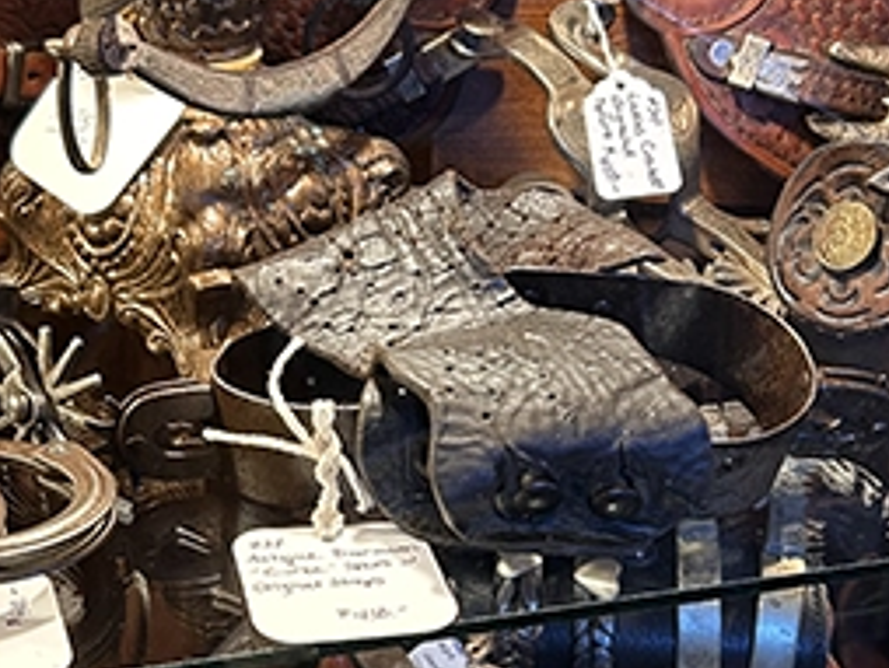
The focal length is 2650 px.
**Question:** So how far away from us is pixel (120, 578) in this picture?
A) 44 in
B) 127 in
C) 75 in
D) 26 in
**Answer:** D)

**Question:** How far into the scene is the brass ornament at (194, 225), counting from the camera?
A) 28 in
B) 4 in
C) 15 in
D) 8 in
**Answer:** A)

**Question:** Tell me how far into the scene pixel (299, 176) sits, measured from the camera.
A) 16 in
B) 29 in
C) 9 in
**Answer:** B)

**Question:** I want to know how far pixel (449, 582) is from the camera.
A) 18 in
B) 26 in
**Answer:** B)

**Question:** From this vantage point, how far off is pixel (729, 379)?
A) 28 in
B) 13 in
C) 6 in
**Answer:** A)

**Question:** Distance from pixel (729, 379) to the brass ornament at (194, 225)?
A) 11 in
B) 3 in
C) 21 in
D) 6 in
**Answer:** D)

